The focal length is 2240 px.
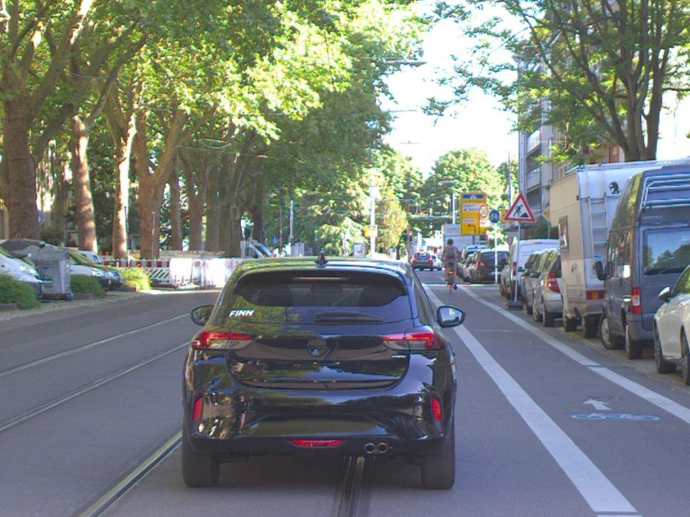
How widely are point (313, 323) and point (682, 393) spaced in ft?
30.9

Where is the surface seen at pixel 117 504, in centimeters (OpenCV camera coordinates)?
(-134, 144, 1318)

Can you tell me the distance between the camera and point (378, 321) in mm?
13129

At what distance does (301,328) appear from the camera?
13.1 m

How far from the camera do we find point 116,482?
1443cm

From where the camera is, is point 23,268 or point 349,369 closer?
point 349,369

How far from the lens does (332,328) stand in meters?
13.1

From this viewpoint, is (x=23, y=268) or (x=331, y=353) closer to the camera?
(x=331, y=353)

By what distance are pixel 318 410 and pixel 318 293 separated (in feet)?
2.52

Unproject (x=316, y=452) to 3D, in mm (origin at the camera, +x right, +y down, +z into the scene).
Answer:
(-164, 1107, 12857)

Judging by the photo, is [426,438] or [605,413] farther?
[605,413]

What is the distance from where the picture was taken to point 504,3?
7101 centimetres

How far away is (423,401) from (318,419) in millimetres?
616

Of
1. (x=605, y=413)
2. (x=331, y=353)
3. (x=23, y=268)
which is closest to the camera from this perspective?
(x=331, y=353)

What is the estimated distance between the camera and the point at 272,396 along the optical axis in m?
13.0

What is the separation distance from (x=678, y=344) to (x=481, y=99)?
138 feet

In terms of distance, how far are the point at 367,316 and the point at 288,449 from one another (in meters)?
0.91

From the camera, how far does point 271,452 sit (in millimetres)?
13012

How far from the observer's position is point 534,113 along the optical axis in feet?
221

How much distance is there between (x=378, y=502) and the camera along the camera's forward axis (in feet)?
43.7

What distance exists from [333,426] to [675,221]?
755 inches

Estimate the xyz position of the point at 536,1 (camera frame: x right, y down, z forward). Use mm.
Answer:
(5702, -7624, 66654)

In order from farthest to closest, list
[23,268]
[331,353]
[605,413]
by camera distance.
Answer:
1. [23,268]
2. [605,413]
3. [331,353]
